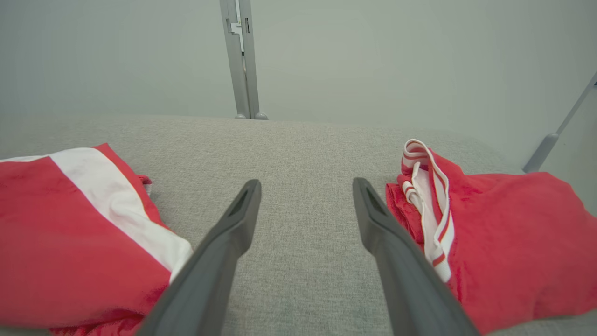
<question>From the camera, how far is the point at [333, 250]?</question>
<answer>19.3 cm</answer>
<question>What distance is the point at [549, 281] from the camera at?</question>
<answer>14.8 cm</answer>
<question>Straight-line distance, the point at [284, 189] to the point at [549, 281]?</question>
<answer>22.0 cm</answer>
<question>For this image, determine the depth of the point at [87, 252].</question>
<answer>14.2 cm</answer>
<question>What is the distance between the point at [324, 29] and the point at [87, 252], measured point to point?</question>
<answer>64.4 cm</answer>
